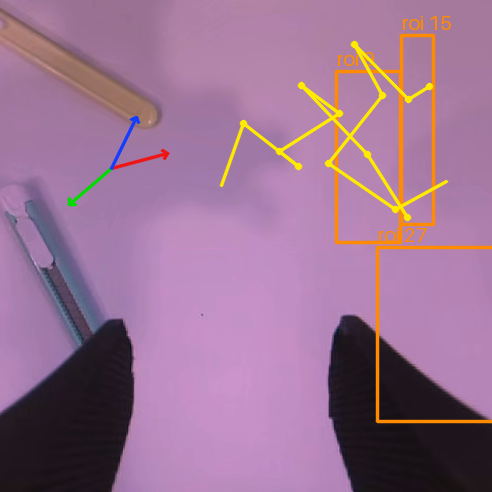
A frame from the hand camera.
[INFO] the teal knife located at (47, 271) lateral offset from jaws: Left by 9 centimeters.
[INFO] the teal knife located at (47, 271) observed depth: 27 centimeters.
